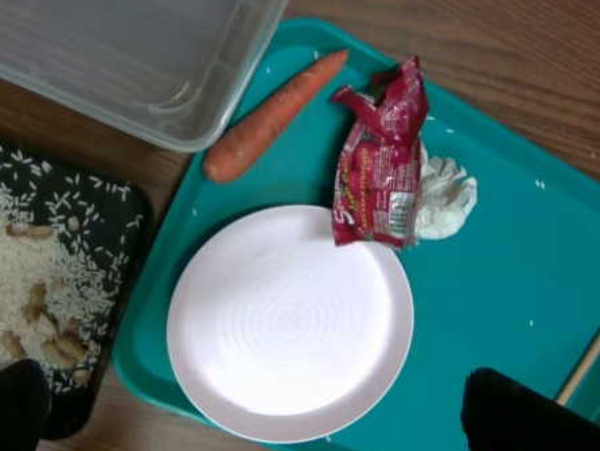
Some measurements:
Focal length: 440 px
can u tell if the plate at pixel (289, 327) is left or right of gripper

right

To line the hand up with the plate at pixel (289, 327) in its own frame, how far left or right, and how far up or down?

right: 0.026 metres / down: 0.144 metres

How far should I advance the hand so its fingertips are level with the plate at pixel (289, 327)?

0.200 metres

